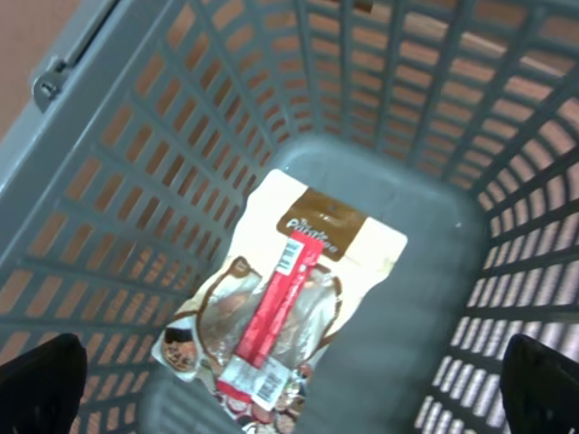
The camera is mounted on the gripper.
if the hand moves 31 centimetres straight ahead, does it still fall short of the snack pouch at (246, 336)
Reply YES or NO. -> NO.
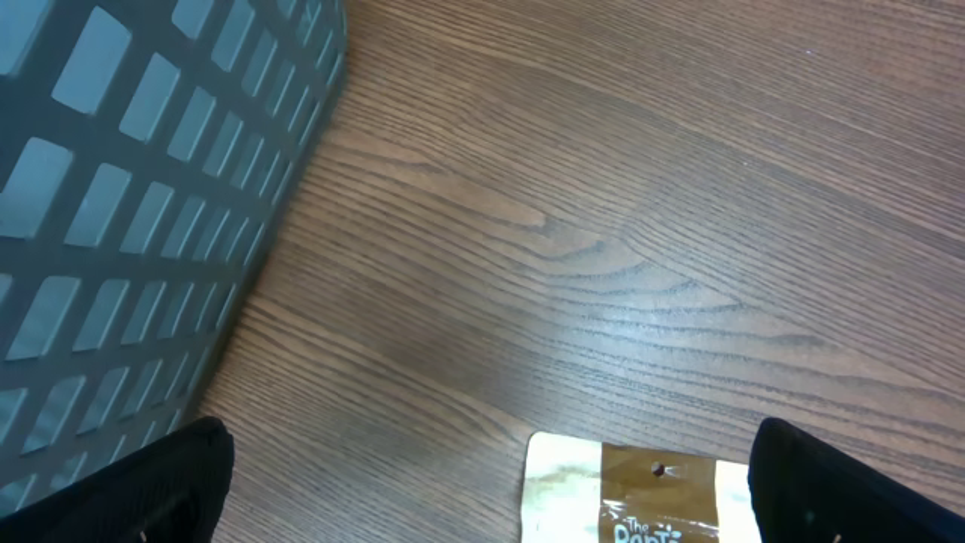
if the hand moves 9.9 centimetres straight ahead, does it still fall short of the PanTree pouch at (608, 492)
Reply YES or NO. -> YES.
